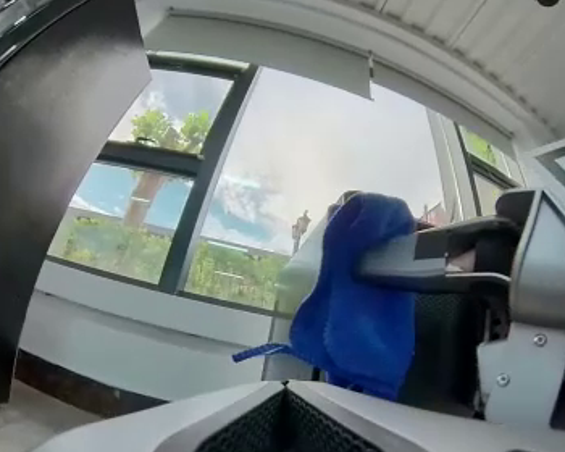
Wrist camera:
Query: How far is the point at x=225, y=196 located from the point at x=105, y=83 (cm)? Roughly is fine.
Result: 71
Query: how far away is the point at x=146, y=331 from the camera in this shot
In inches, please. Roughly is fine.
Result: 23
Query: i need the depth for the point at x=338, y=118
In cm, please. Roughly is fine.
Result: 158
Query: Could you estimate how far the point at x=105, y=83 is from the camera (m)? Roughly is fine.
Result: 0.56
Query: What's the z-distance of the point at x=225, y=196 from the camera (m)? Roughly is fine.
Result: 1.19
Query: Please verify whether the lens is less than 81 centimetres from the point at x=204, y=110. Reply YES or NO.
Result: NO
